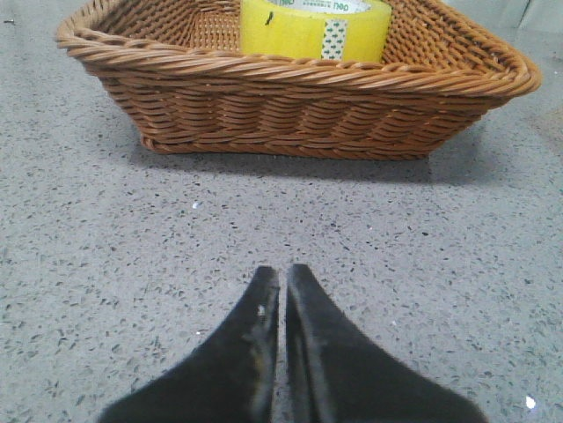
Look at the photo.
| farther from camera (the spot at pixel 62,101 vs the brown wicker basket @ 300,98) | spot at pixel 62,101 |
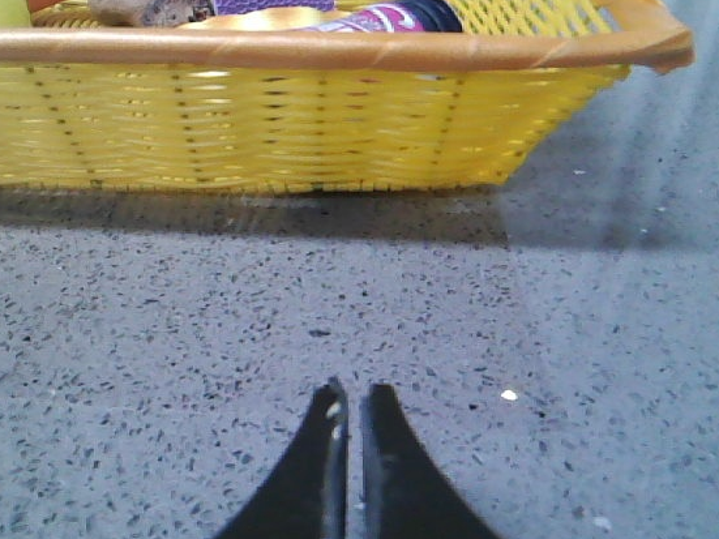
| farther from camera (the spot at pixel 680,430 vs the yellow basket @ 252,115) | yellow basket @ 252,115 |
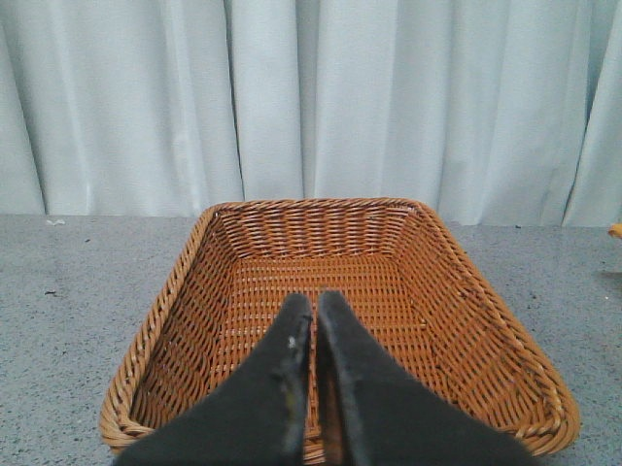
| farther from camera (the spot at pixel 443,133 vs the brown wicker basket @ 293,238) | spot at pixel 443,133 |
